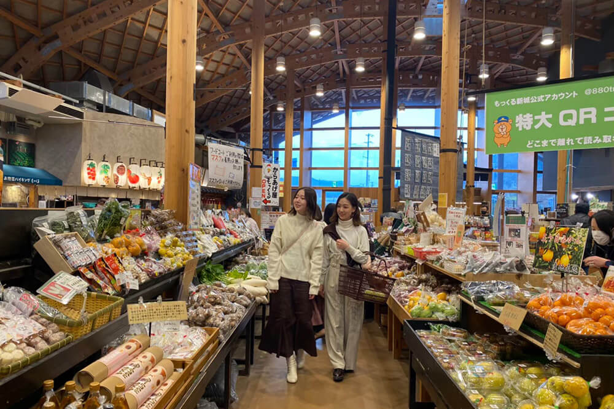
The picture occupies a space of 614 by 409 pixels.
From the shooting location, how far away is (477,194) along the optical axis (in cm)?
1841

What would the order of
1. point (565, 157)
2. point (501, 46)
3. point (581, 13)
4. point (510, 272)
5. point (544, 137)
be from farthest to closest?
point (501, 46)
point (581, 13)
point (565, 157)
point (544, 137)
point (510, 272)

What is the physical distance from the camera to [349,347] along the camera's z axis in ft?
12.5

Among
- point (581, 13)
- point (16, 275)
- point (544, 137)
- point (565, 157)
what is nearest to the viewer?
point (16, 275)

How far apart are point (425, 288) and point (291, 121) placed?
1337 centimetres

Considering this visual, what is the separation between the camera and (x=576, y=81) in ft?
10.5

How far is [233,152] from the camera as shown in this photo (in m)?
6.08

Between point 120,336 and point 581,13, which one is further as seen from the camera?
point 581,13

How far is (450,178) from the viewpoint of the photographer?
19.7 feet

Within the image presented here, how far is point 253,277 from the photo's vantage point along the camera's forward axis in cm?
456

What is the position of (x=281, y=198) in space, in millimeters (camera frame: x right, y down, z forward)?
(-1342, -340, 21906)

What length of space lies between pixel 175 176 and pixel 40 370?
9.45ft

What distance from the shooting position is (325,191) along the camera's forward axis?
72.2ft

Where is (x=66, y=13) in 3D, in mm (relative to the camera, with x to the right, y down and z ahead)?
(-5450, -4336, 9430)

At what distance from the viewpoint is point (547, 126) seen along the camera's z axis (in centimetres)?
334

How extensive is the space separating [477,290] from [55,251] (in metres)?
2.38

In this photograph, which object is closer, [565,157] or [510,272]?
[510,272]

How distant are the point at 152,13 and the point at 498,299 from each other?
10.9 metres

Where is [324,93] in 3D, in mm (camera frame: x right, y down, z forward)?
(895, -5666, 21266)

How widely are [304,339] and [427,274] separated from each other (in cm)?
149

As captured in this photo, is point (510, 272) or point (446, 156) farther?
point (446, 156)

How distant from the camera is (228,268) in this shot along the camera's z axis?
18.2 feet

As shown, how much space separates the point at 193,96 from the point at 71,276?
2.83m
